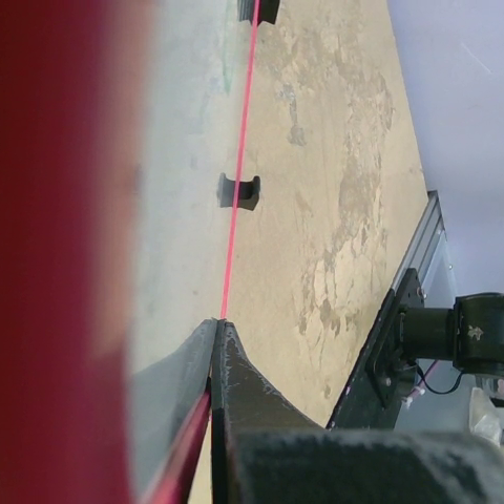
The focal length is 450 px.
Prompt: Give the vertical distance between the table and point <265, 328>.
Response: 0 mm

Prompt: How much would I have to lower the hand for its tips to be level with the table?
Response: 102 mm

